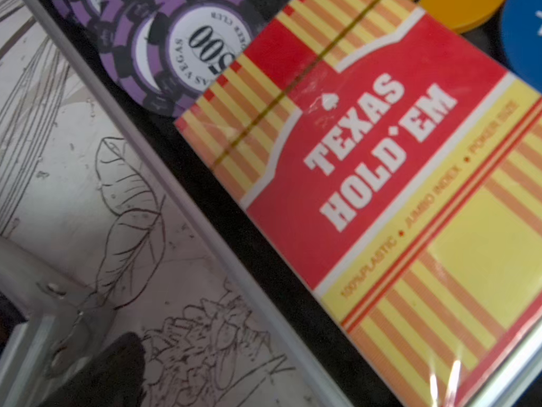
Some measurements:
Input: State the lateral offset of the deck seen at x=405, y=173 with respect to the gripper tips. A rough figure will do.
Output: Right by 0.02 metres
